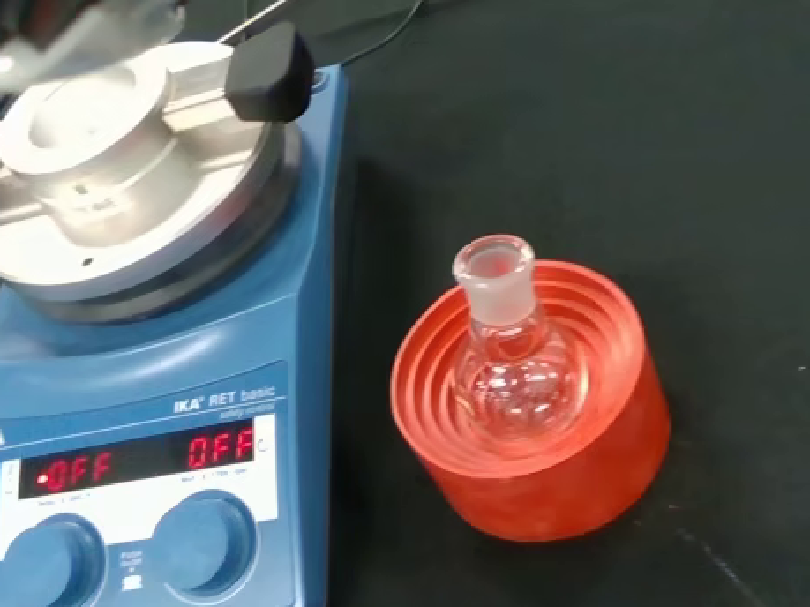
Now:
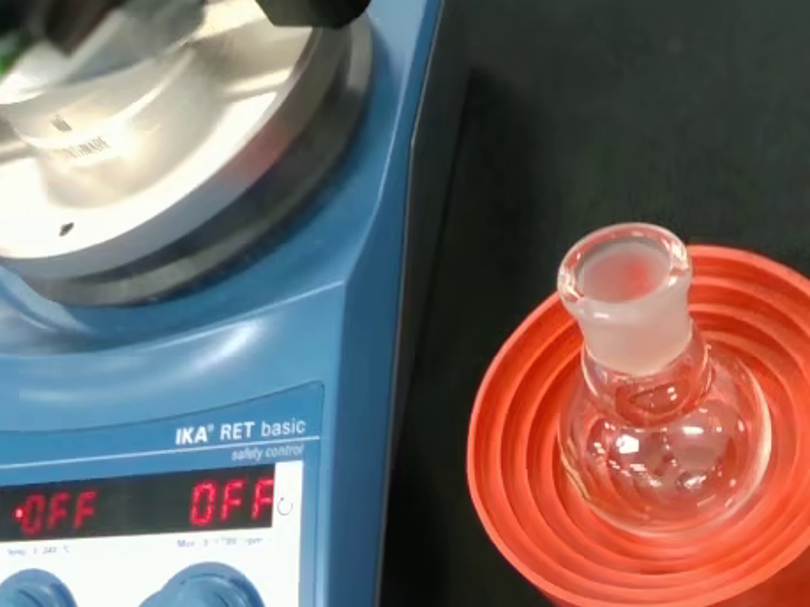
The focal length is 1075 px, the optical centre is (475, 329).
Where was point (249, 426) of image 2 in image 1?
[232, 394]
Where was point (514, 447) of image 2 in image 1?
[421, 395]
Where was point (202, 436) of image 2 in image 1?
[195, 405]
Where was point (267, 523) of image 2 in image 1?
[250, 458]
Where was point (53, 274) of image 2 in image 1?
[72, 297]
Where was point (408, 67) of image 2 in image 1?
[326, 151]
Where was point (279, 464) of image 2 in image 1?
[257, 418]
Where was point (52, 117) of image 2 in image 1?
[74, 184]
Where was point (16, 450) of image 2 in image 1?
[40, 431]
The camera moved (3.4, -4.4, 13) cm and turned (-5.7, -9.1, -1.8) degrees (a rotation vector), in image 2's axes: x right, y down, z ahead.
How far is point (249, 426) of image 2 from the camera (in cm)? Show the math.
Same point in image 1: (232, 394)
Lens distortion: small
Without the rotation = (232, 394) rotated by (5.7, 9.1, 1.8) degrees = (407, 282)
Parallax in x = 407 - 249 = 158 px
Pixels from centre = 407 - 475 = -68 px
Depth = (focal length · move right - pixels from centre · move ahead) / parallax = (1075 · 3.4 - (-68) · 13) / 158 = (3655 - (-884)) / 158 = 4539 / 158 = 28.7 cm
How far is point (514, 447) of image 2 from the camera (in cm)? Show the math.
Same point in image 1: (421, 395)
Lens distortion: small
Without the rotation = (421, 395) rotated by (5.7, 9.1, 1.8) degrees = (592, 289)
Parallax in y = 289 - 447 = -158 px
Pixels from centre = 289 - 329 = -40 px
Depth = (focal length · move down - pixels from centre · move ahead) / parallax = (1075 · (-4.4) - (-40) · 13) / (-158) = (-4730 - (-520)) / (-158) = -4210 / (-158) = 26.6 cm
